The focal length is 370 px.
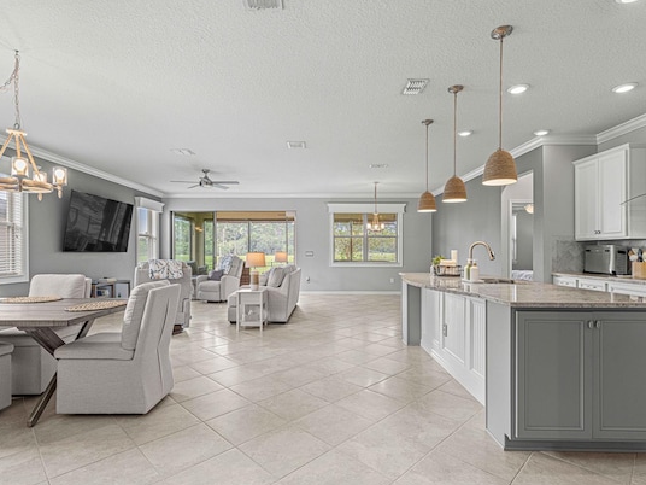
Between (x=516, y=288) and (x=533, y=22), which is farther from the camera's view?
(x=516, y=288)

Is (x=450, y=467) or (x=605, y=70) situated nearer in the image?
(x=450, y=467)

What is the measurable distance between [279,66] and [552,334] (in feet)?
8.65

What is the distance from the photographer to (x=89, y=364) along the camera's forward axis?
253 centimetres

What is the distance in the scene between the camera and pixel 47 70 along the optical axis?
2.93 m

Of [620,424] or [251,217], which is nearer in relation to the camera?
[620,424]

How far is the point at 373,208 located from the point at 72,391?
8.07 m

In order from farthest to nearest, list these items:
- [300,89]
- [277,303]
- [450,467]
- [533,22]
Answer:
1. [277,303]
2. [300,89]
3. [533,22]
4. [450,467]

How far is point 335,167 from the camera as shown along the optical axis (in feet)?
21.4

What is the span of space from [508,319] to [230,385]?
225 cm

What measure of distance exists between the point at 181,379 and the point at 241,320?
227cm

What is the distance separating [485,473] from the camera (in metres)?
1.94

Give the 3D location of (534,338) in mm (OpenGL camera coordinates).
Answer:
(1211, -550, -2128)

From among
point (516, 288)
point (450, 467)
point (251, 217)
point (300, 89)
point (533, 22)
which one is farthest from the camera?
point (251, 217)

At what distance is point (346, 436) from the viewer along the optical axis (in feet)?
7.57

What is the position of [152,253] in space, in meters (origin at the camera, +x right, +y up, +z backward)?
(-4.25, -0.29, -9.17)

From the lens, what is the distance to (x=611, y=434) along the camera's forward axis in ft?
6.88

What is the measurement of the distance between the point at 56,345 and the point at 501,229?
236 inches

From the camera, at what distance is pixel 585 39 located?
2.57m

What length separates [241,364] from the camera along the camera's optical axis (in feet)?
12.2

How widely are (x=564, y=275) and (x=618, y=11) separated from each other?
3.22 meters

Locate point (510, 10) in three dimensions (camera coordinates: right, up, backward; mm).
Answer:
(1125, 1394, -2251)

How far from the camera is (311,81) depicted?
3154 mm
